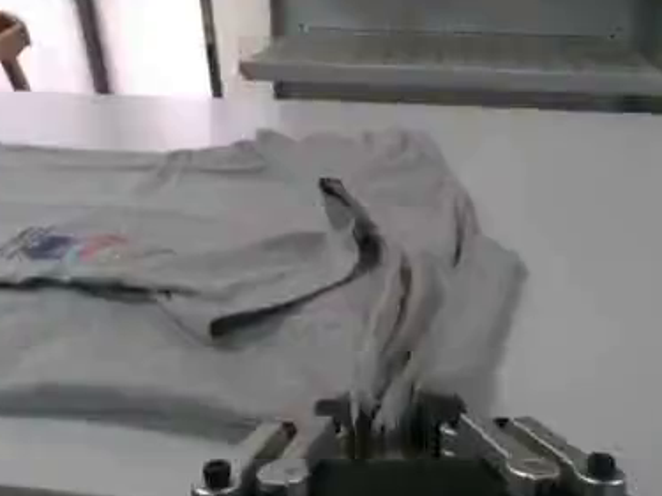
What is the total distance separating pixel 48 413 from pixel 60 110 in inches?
21.59

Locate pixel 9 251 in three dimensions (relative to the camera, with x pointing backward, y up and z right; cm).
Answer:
(-39.2, -0.3, -20.6)

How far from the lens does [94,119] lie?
0.695 meters

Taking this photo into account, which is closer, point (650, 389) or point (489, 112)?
point (650, 389)

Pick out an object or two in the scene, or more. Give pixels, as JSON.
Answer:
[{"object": "fabric", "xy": [387, 364]}]

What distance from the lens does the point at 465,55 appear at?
131.1 cm

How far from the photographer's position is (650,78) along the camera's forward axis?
44.95 inches

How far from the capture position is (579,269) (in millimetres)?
365

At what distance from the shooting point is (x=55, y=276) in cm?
35.8

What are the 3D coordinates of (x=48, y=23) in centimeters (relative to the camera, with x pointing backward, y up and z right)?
(-203.7, 73.2, -92.3)

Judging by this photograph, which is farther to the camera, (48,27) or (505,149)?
(48,27)

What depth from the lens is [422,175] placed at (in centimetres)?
48.7

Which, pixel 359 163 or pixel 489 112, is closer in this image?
pixel 359 163

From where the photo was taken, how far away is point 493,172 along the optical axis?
0.519m

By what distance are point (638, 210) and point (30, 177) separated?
502 millimetres

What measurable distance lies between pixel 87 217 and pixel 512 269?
30.2cm

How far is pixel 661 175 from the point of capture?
0.502 m

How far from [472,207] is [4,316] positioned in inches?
12.42
